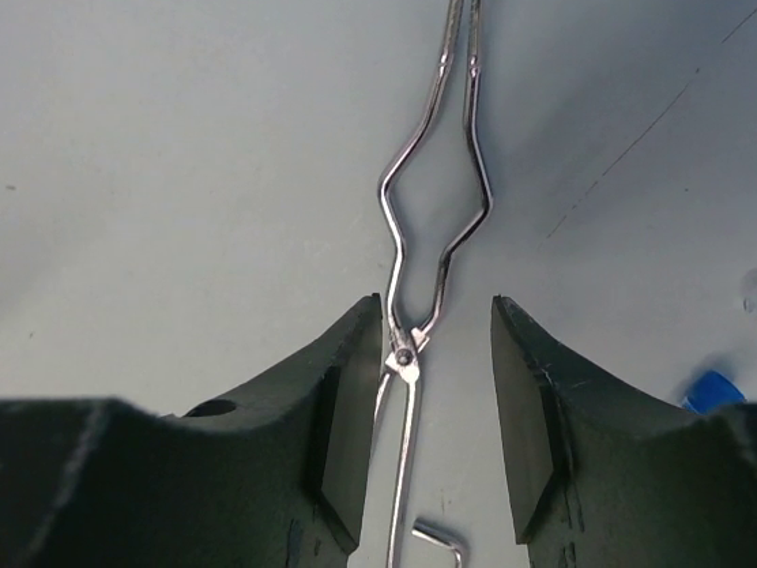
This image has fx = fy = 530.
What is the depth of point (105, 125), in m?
0.18
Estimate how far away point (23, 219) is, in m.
0.19
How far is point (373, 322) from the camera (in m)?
0.13
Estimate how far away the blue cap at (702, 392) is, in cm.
16.3
